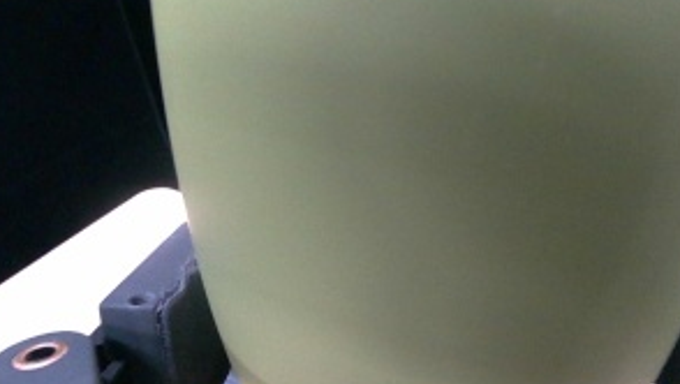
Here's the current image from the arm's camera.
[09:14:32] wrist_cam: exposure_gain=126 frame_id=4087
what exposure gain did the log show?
the log showed an exposure gain of 126.

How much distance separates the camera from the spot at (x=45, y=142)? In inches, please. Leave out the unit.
45.9

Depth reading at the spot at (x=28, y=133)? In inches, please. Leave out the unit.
44.5

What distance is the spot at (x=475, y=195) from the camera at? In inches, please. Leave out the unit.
1.8

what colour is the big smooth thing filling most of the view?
dull olive green

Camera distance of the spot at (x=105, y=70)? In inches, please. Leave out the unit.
49.3

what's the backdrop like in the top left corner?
plain black darkness

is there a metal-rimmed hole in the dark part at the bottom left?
yes, there's a coppery ring around a hole there.

